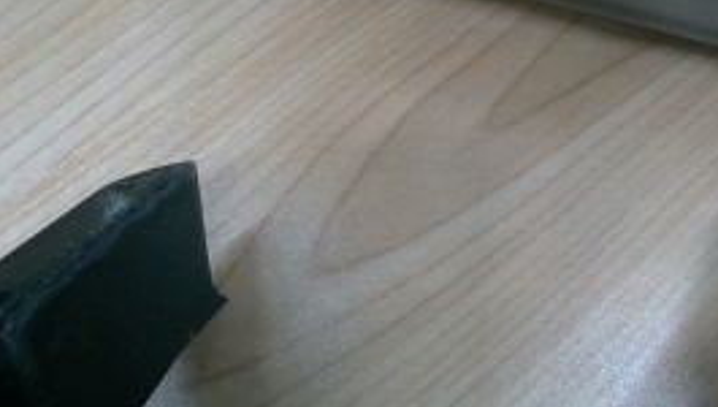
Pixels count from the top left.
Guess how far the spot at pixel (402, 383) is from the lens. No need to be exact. 10 centimeters
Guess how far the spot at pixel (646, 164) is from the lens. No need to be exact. 10 centimeters
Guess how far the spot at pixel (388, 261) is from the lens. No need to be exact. 10 centimeters
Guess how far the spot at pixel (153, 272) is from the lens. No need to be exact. 8 centimeters
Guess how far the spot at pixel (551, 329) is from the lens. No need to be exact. 10 centimeters
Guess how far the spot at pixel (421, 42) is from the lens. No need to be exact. 12 centimeters
